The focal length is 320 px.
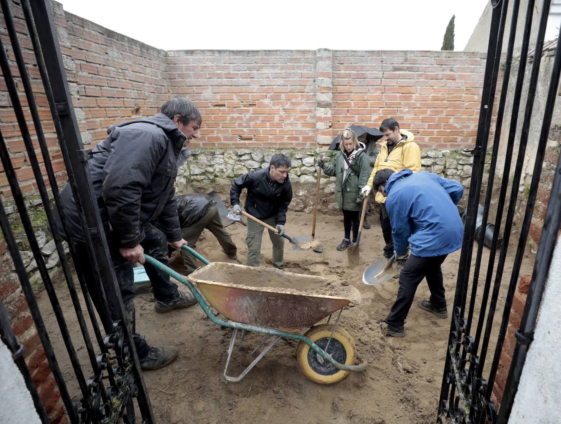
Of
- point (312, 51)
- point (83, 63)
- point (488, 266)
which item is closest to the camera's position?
point (488, 266)

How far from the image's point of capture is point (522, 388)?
113 cm

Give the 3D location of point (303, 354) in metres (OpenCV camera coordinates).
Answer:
(0.18, 1.13, 2.50)

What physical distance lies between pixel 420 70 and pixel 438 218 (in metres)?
4.53

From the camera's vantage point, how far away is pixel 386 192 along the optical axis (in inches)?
124

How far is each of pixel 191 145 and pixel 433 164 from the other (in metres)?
4.95

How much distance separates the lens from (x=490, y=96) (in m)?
1.41

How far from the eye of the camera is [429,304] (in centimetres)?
353

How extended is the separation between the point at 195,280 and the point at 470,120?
643 centimetres

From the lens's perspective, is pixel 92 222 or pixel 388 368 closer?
pixel 92 222

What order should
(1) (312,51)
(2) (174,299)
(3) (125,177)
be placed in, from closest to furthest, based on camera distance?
(3) (125,177)
(2) (174,299)
(1) (312,51)

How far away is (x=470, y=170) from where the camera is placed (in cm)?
639

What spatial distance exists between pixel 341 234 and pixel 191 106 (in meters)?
4.02

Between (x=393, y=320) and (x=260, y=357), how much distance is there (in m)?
1.52

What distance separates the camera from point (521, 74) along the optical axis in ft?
3.75

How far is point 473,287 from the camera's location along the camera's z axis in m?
1.51

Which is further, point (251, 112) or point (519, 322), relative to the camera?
point (251, 112)

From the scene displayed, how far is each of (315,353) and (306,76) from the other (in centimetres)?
531

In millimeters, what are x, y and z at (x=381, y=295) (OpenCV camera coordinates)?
(1224, 1010, 3844)

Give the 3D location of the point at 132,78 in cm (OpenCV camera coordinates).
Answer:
(-246, -222, 527)

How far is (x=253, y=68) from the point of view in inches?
244

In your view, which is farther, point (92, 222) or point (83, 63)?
point (83, 63)

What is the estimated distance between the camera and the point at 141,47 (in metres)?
5.44
